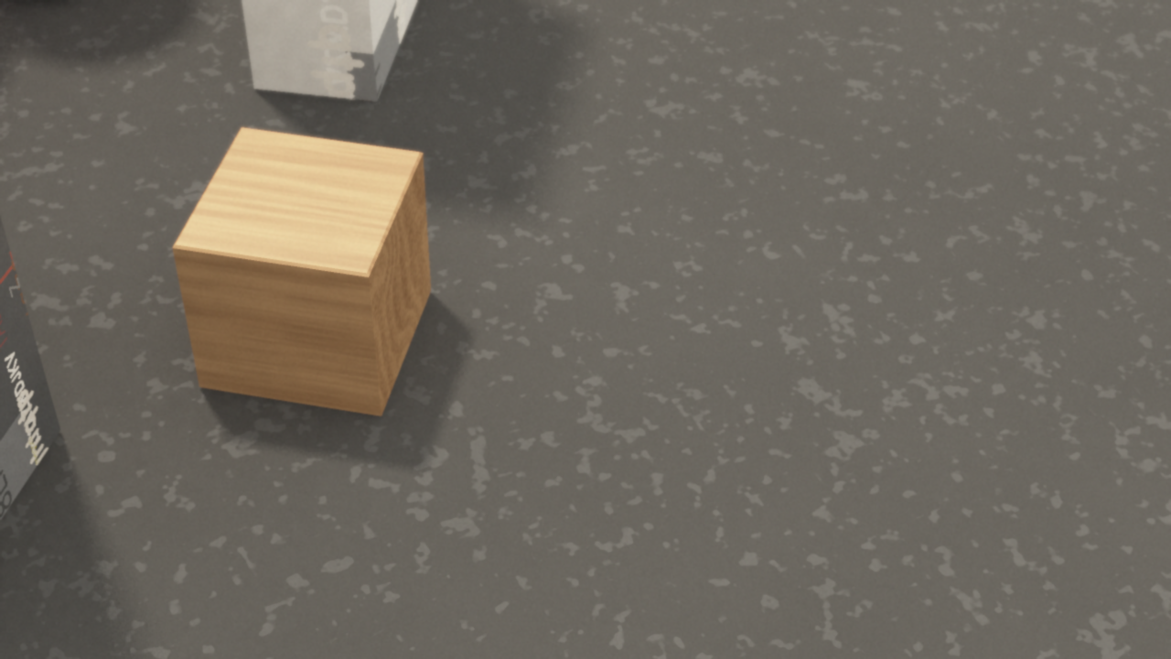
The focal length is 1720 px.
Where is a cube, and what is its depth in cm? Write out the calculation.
Location: (306, 270)
Endpoints: (283, 400), (320, 138)
Size in pixels = √((320 - 283)² + (400 - 138)²) = 265 px
Real size ≈ 6.3 cm
Distance from the camera = focal length · real size / size in pixels = 1720 · 6.3 / 265 = 40.9 cm
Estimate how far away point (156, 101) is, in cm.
49.6
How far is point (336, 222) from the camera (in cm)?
38.8
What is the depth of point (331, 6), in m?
0.48
